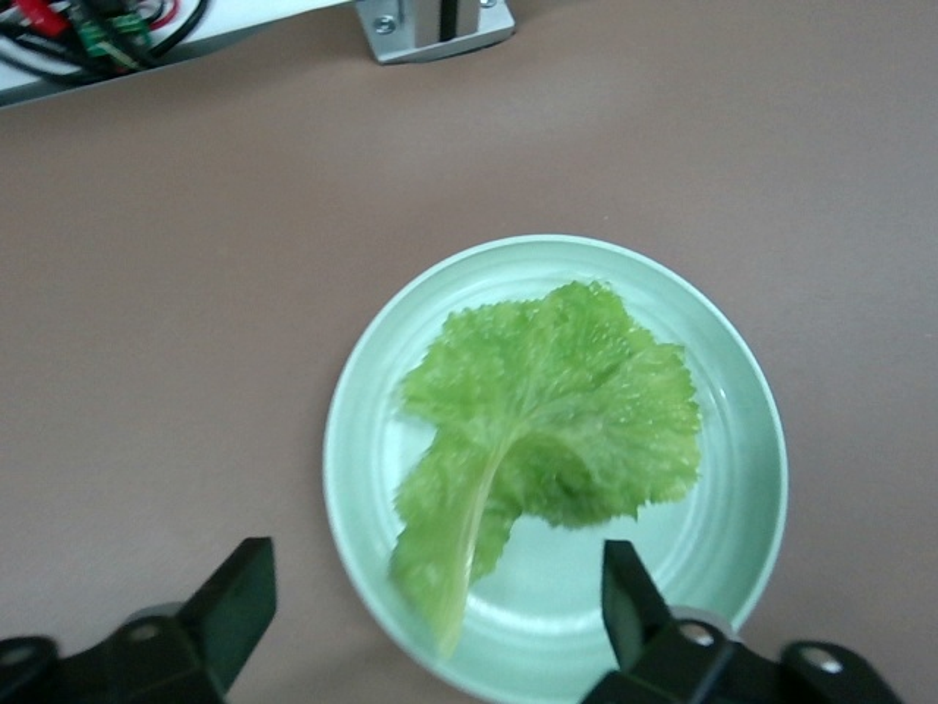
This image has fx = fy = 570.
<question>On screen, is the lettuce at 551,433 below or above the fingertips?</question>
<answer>above</answer>
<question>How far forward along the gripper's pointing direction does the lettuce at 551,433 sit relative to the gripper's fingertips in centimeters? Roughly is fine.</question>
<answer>8</answer>
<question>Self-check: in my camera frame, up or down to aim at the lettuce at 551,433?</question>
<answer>up</answer>
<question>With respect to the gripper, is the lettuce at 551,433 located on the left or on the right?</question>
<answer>right</answer>
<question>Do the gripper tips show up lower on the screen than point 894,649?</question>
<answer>no</answer>
